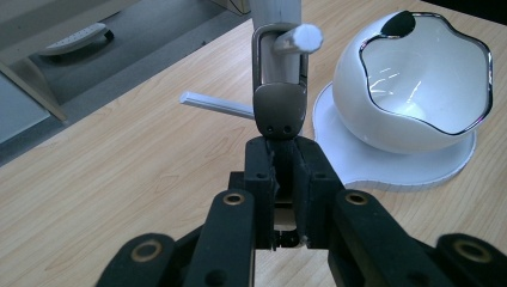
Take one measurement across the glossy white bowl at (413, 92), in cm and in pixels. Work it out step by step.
Actual size ≈ 13.4 cm
Opposite edges: (333, 81), (490, 81)
Apparent size = 490 − 333 = 157 px
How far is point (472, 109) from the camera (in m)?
0.23
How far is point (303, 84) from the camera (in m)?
0.09
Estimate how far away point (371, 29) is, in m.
0.22
